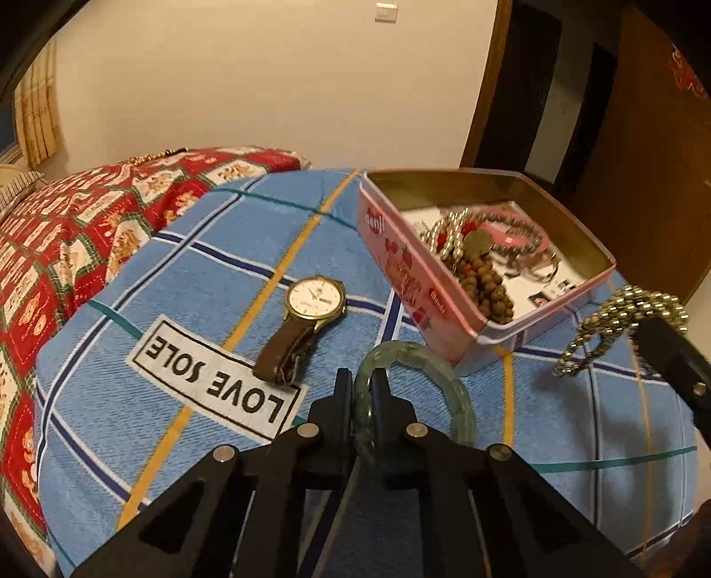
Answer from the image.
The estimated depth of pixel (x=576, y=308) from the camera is eighteen centimetres.
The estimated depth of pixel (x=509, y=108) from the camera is one hundred eighty-four centimetres.
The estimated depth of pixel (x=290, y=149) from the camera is one hundred eighteen centimetres.
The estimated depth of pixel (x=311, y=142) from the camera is one hundred fourteen centimetres.
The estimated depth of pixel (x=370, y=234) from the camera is twenty centimetres.
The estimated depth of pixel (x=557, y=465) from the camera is eleven centimetres.
